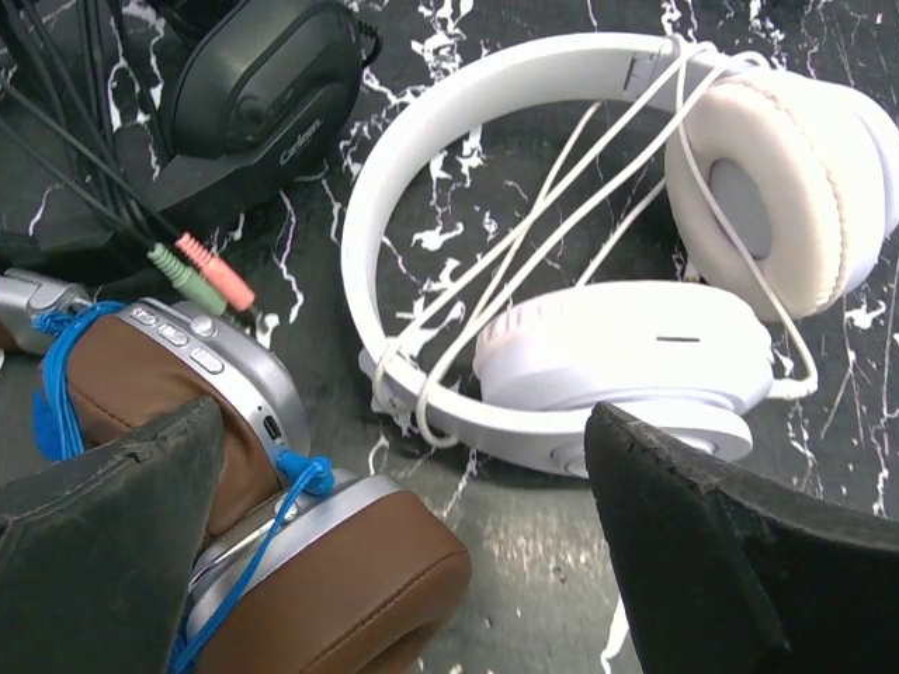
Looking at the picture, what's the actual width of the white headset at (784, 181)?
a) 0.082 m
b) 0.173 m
b)

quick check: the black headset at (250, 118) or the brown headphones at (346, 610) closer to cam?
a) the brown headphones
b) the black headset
a)

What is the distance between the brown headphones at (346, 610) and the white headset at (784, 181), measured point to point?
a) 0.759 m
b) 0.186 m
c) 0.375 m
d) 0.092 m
b)

